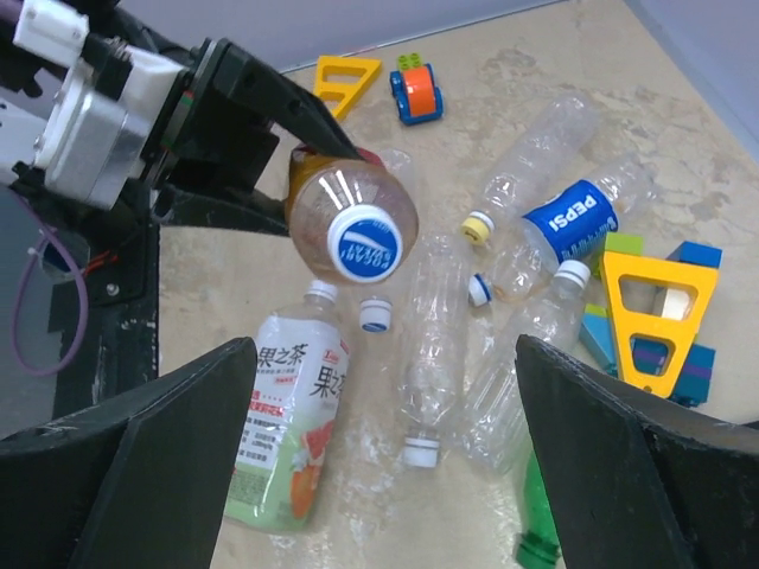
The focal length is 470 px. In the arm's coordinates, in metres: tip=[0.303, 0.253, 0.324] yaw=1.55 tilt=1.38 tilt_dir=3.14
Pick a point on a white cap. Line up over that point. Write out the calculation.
White cap: pixel (375, 319)
Where the gripper would land: (423, 476)
Gap right in the picture ≈ -0.040 m
Gap up in the picture ≈ 0.136 m
Picture right, in the arm's axes = (cos(yaw), sin(yaw)) = (cos(1.55), sin(1.55)) = (0.021, 1.000)
Picture up, in the arm's axes = (-sin(yaw), cos(yaw)) = (-1.000, 0.021)
Move = gap right * picture right + gap up * picture up = -0.040 * (0.021, 1.000) + 0.136 * (-1.000, 0.021) = (-0.137, -0.037) m
New position = tip + move = (0.303, 0.253) + (-0.137, -0.037) = (0.166, 0.216) m
Length of the move = sqrt((-0.137)^2 + (-0.037)^2) = 0.142 m
Already lined up (within 0.02 m)? 0.142 >= 0.02, so no
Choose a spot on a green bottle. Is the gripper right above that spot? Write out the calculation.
Green bottle: pixel (539, 520)
Where the gripper would land: (423, 476)
Gap right in the picture ≈ 0.090 m
Gap up in the picture ≈ -0.038 m
Picture right, in the arm's axes = (cos(yaw), sin(yaw)) = (cos(1.55), sin(1.55)) = (0.021, 1.000)
Picture up, in the arm's axes = (-sin(yaw), cos(yaw)) = (-1.000, 0.021)
Move = gap right * picture right + gap up * picture up = 0.090 * (0.021, 1.000) + (-0.038) * (-1.000, 0.021) = (0.040, 0.089) m
New position = tip + move = (0.303, 0.253) + (0.040, 0.089) = (0.343, 0.342) m
Length of the move = sqrt(0.040^2 + 0.089^2) = 0.098 m
Lined up (within 0.02 m)? 0.098 >= 0.02, so no
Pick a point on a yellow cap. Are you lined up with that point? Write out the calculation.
Yellow cap: pixel (476, 230)
Where the gripper would land: (423, 476)
Gap right in the picture ≈ 0.063 m
Gap up in the picture ≈ 0.227 m
Picture right, in the arm's axes = (cos(yaw), sin(yaw)) = (cos(1.55), sin(1.55)) = (0.021, 1.000)
Picture up, in the arm's axes = (-sin(yaw), cos(yaw)) = (-1.000, 0.021)
Move = gap right * picture right + gap up * picture up = 0.063 * (0.021, 1.000) + 0.227 * (-1.000, 0.021) = (-0.226, 0.068) m
New position = tip + move = (0.303, 0.253) + (-0.226, 0.068) = (0.077, 0.321) m
Length of the move = sqrt((-0.226)^2 + 0.068^2) = 0.236 m
Lined up (within 0.02 m)? 0.236 >= 0.02, so no
